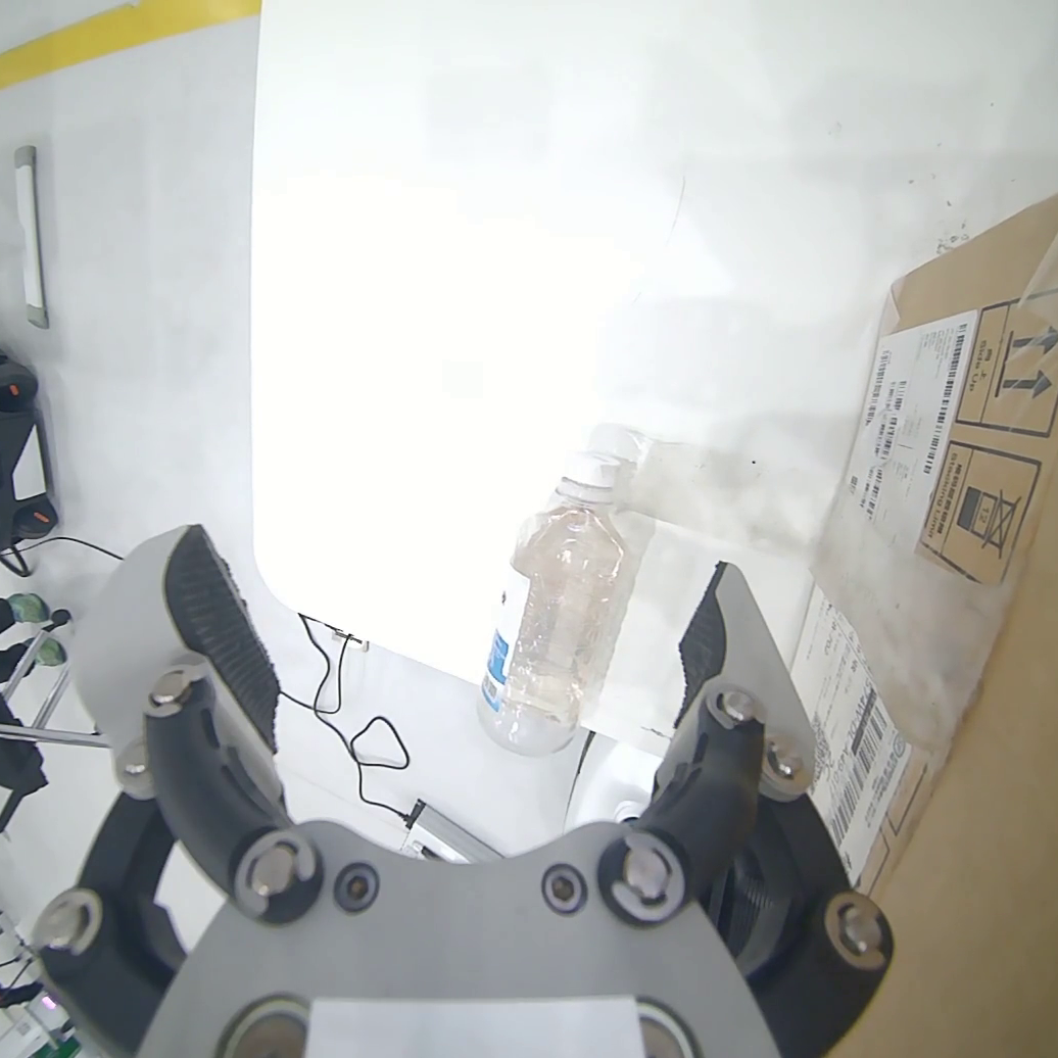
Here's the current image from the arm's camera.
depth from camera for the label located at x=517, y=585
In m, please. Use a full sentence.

The distance between the lens and the label located at x=517, y=585 is 0.270 metres.

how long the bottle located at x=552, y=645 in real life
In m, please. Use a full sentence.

The maximum extent of the bottle located at x=552, y=645 is roughly 0.183 metres.

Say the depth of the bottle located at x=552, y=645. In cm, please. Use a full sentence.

Along the camera's viewing axis, the bottle located at x=552, y=645 is 28.1 centimetres out.

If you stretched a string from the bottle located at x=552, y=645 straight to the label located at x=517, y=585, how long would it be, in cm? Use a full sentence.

The 3D distance between the bottle located at x=552, y=645 and the label located at x=517, y=585 comes to 4.3 centimetres.

